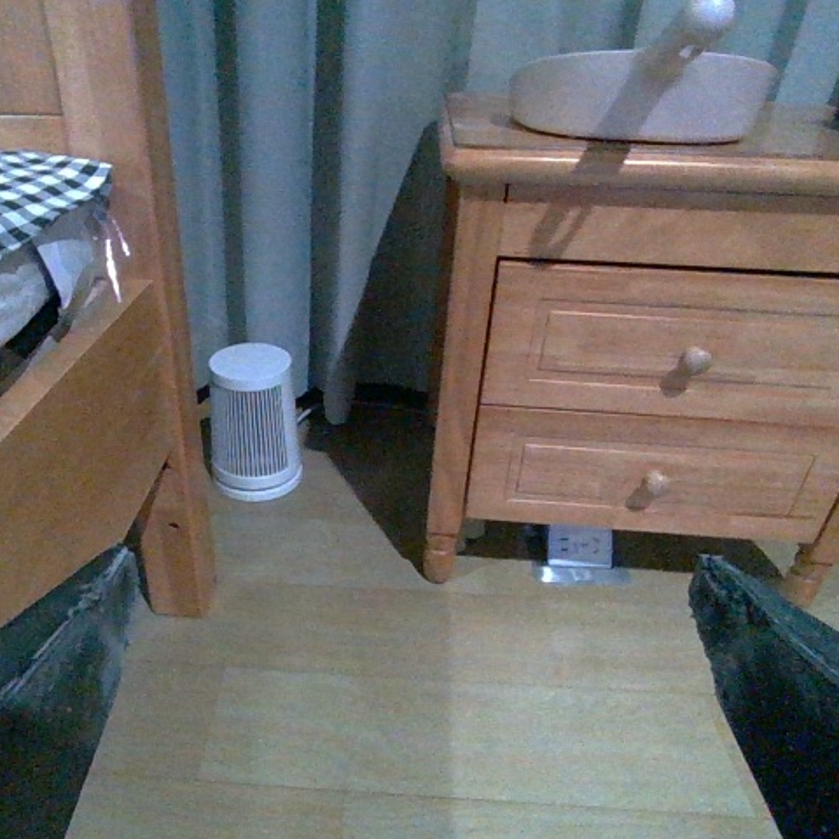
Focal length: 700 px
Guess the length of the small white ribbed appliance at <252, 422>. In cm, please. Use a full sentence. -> The longest side of the small white ribbed appliance at <252, 422> is approximately 22 cm.
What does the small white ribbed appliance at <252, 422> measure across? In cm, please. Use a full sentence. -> The breadth of the small white ribbed appliance at <252, 422> is about 12 cm.
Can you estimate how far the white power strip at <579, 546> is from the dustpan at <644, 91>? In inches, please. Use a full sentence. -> In the real scene, the dustpan at <644, 91> and the white power strip at <579, 546> are separated by 21 in, point to point.
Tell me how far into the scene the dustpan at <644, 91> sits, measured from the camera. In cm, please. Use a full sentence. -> Seen from the camera, the dustpan at <644, 91> lies at a depth of 56 cm.
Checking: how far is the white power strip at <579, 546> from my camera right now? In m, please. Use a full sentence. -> The distance between the lens and the white power strip at <579, 546> is 0.88 m.
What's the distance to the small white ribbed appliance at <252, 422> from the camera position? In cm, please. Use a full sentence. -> The small white ribbed appliance at <252, 422> sits 91 cm from the camera.
